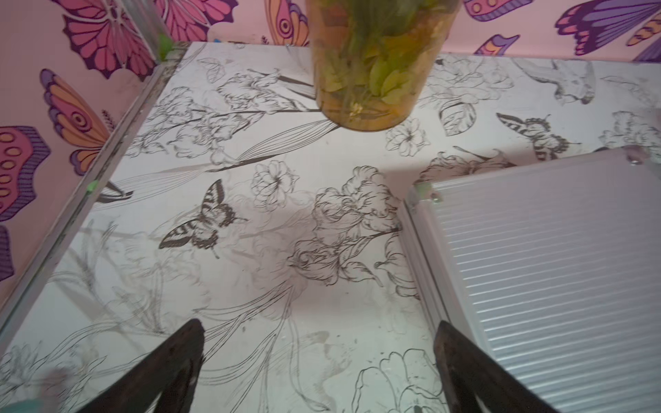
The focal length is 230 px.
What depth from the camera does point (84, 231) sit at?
0.827 feet

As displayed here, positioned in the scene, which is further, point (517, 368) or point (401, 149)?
point (401, 149)

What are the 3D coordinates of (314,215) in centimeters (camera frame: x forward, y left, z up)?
(25.1, 0.6, -1.3)

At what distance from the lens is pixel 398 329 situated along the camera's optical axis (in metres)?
0.20

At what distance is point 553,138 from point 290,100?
342 millimetres

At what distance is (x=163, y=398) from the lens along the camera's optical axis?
3.08 inches

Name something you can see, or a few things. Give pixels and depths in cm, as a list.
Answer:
- amber vase [376, 71]: 24.3 cm

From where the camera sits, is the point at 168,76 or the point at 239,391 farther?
the point at 168,76

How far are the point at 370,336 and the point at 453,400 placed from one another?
0.399ft

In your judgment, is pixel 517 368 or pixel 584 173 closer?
pixel 517 368

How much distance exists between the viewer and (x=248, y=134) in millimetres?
306

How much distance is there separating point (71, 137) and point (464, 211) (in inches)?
19.03

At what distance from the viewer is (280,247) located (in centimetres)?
23.6

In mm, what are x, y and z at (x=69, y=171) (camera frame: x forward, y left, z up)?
(317, 342, 40)

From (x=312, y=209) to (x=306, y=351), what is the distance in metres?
0.12

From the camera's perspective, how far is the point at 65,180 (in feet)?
1.02

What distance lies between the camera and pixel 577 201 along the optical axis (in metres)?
0.18

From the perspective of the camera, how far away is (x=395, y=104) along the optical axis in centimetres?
27.9
